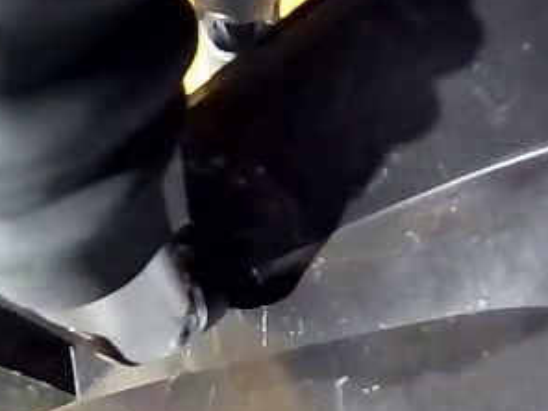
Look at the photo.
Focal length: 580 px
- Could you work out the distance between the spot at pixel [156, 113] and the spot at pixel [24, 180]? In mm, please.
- About 15mm
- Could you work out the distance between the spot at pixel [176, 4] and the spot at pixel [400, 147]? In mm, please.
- About 43mm
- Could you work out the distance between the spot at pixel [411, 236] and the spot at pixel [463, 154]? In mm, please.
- About 16mm
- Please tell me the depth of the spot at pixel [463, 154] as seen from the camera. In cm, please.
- About 8.8cm
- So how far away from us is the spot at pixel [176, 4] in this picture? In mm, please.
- About 65mm
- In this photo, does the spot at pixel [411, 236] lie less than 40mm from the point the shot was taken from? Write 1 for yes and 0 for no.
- 0
